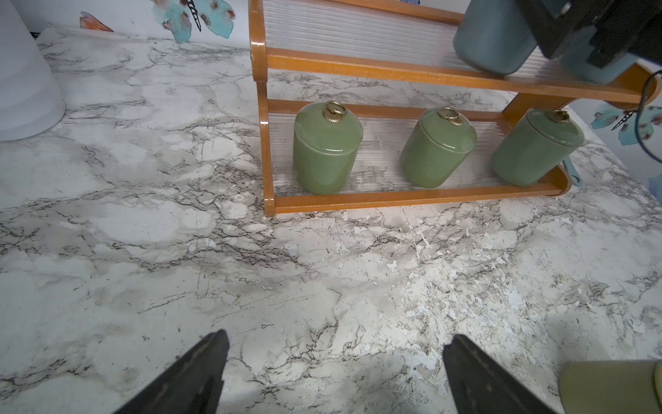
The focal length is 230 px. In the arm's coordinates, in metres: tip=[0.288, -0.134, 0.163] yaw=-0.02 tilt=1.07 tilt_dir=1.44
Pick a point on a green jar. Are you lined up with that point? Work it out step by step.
Green jar: pixel (442, 140)
Where the gripper would land if it went straight down: (302, 361)
Gap right in the image ≈ 0.140 m
Gap up in the image ≈ 0.205 m
Image right, in the arm's axes = (cos(yaw), sin(yaw)) = (cos(-0.02), sin(-0.02)) = (1.000, -0.020)
Image up, in the arm's axes = (-sin(yaw), cos(yaw)) = (0.020, 1.000)
Move = gap right × image right + gap up × image up = 0.140 × (1.000, -0.020) + 0.205 × (0.020, 1.000) = (0.144, 0.202) m
Target = tip + move = (0.288, -0.134) + (0.144, 0.202) = (0.432, 0.068) m
Distance to move = √(0.144² + 0.202²) = 0.248 m
Lined up (within 0.02 m)? 0.248 ≥ 0.02, so no
